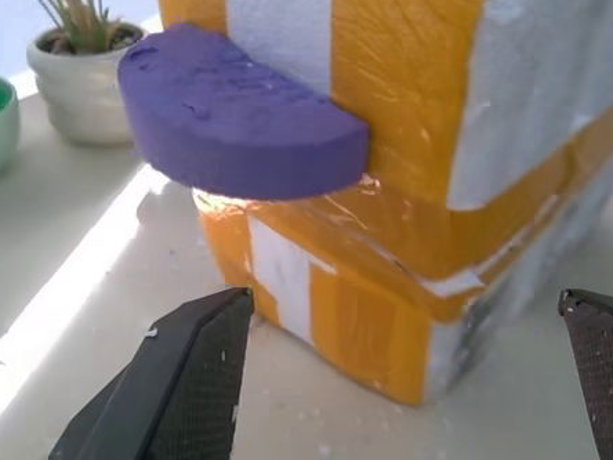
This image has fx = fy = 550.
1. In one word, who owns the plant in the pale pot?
Unknown
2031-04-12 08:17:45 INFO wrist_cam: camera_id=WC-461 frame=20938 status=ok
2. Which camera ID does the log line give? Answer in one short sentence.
The camera ID in the log line is WC-461.
3. How far from the camera would you say point (425, 73) is? Reply in plain English.
About 145 millimetres.
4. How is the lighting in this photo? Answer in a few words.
Bright, with a strong light streak
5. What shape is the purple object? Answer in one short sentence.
It is shaped like a thick half-circle.
